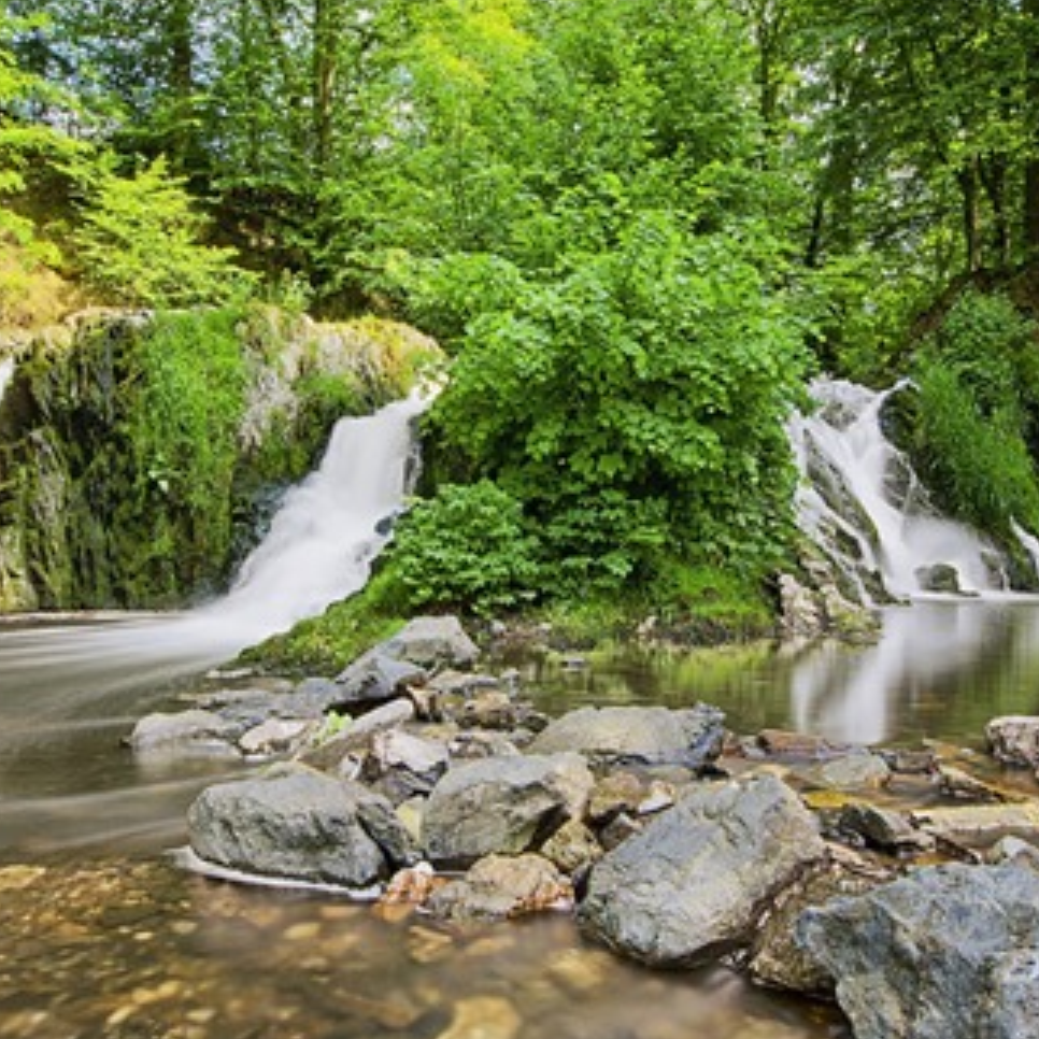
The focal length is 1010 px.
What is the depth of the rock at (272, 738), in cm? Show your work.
Endpoints: (239, 738), (315, 725)
True span ≈ 36.2 cm
Apparent span = √((315 - 239)² + (738 - 725)²) = 77 px
Depth = focal length · true span / apparent span = 1010 · 36.2 / 77 = 474.8 cm
